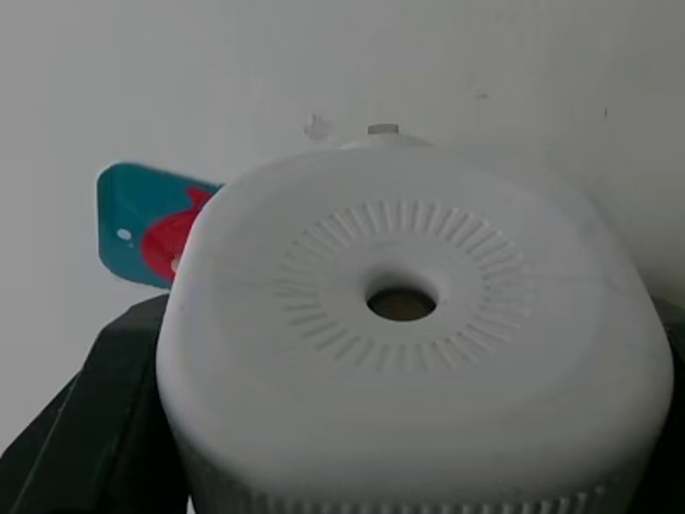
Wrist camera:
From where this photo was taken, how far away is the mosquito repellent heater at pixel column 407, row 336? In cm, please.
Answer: 6.8
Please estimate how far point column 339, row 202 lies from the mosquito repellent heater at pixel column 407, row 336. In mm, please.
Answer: 21
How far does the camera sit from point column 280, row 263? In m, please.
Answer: 0.075
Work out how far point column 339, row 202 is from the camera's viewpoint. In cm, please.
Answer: 8.1
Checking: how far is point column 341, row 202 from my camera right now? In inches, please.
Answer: 3.2
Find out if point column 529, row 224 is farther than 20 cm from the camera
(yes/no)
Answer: no
